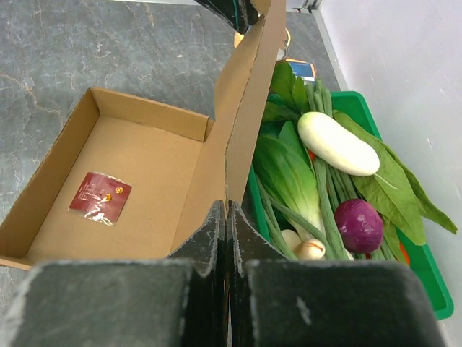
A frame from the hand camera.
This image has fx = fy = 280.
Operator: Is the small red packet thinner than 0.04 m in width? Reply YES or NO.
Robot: NO
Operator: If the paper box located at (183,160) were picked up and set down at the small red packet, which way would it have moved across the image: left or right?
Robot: left
